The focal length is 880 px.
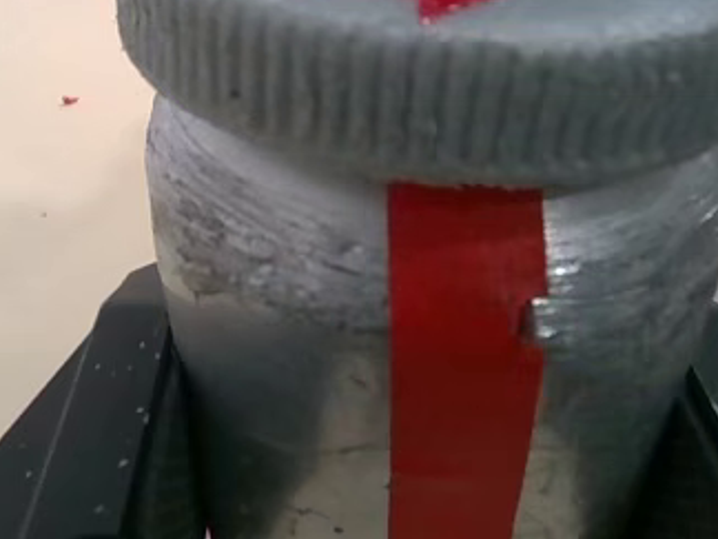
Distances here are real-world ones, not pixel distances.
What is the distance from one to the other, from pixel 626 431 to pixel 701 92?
0.026m

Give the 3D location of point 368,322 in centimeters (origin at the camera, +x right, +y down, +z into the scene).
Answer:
(0.1, 0.3, 5.7)

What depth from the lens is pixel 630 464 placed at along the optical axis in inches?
2.70

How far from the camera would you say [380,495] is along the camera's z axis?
6.4 cm

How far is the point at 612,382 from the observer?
0.201 feet

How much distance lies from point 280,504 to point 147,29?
37 millimetres

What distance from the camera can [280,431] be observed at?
2.52 inches

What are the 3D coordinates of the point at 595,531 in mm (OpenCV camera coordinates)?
(19, 21, 72)

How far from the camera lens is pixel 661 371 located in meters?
0.064

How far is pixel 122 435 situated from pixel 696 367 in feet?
0.144

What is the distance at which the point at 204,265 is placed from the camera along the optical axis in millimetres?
62

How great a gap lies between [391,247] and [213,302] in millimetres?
15

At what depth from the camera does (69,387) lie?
0.223 feet

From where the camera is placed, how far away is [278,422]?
0.064 meters

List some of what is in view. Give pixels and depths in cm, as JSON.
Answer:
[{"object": "jar", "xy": [428, 531], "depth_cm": 6.5}]
